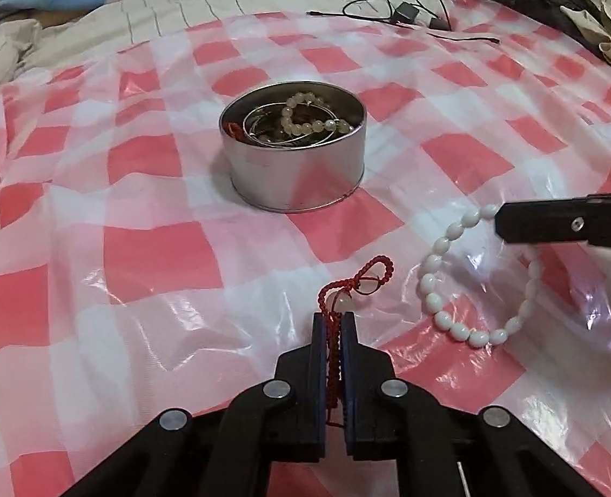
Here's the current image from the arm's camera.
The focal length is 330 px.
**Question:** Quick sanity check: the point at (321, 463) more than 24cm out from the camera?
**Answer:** No

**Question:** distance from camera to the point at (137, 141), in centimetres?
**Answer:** 23.0cm

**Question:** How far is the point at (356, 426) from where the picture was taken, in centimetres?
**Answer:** 7.2cm

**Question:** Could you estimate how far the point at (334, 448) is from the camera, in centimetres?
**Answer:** 11.1cm

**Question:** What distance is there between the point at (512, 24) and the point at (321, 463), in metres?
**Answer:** 0.792m

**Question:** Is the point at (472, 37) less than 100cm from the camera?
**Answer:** Yes

